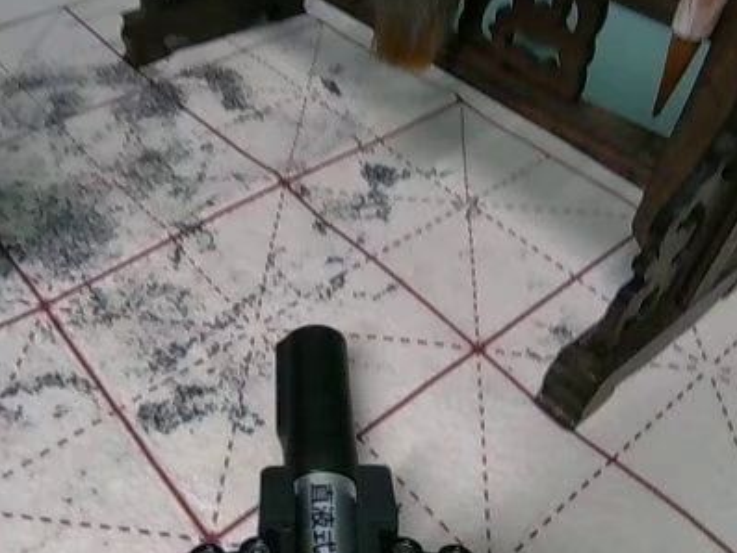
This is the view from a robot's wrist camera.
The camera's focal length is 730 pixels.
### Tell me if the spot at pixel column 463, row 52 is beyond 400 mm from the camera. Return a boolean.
false

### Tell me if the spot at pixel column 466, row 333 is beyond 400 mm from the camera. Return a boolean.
false

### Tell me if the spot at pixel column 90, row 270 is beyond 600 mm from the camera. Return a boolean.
false

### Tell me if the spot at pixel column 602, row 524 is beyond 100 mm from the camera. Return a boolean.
true

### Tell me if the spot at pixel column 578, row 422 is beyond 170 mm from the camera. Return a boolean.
true

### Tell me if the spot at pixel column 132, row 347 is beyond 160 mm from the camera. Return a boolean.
true

